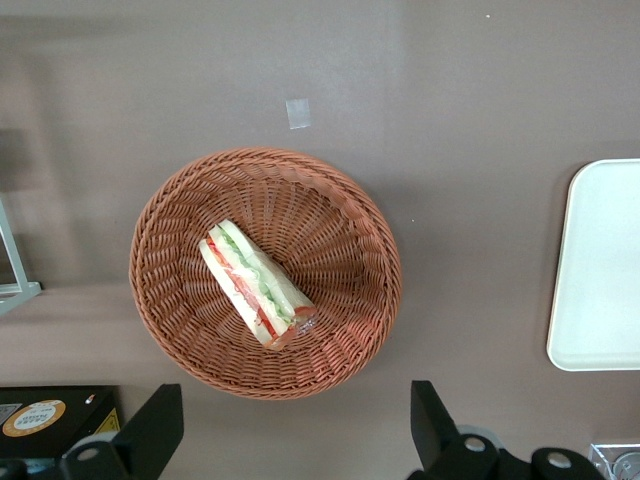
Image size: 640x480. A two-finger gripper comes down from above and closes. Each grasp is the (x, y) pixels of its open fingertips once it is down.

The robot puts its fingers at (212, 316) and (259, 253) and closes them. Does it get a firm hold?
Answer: No

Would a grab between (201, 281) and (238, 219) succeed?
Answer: No

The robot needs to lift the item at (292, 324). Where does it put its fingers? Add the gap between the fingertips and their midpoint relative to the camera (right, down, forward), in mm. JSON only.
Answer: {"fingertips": [[247, 338], [291, 273]], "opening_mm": 83, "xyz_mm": [-52, 59, 375]}

